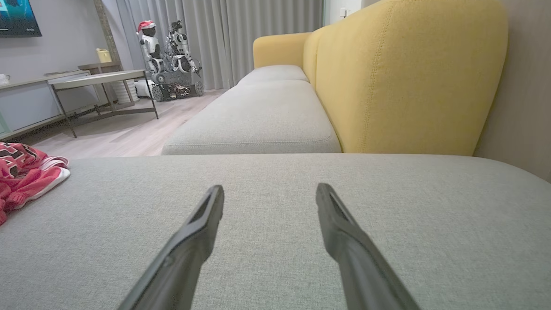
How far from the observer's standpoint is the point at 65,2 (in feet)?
8.408

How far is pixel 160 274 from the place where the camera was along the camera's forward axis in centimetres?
6.1

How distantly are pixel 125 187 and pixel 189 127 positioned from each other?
408mm

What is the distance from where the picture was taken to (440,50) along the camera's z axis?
0.500m

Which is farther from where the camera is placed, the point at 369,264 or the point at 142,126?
the point at 142,126

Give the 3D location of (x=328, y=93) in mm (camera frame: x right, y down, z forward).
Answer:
(220, -253, 994)

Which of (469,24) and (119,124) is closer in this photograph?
(469,24)

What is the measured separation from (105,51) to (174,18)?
4.009 ft

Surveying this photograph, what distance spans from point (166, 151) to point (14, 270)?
0.492 metres

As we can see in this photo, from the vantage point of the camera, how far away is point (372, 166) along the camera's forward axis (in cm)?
41.4

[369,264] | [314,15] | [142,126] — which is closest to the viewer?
[369,264]

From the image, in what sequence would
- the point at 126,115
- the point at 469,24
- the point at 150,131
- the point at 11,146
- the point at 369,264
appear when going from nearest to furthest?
the point at 369,264
the point at 11,146
the point at 469,24
the point at 150,131
the point at 126,115

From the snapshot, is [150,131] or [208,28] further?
[208,28]

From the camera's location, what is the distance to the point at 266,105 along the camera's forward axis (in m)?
0.913

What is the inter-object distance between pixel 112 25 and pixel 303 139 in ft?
13.079

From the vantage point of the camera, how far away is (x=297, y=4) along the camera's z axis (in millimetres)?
3384

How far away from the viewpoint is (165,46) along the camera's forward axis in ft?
11.646

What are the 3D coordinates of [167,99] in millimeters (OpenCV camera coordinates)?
(-1502, -763, 3207)

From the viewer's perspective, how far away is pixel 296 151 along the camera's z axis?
66.6 cm

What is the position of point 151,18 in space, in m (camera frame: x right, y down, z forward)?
(-1.877, -2.053, 3.514)

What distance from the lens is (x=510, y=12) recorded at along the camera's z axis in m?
0.510

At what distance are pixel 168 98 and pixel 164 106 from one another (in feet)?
1.256

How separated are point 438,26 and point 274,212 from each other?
50.8cm
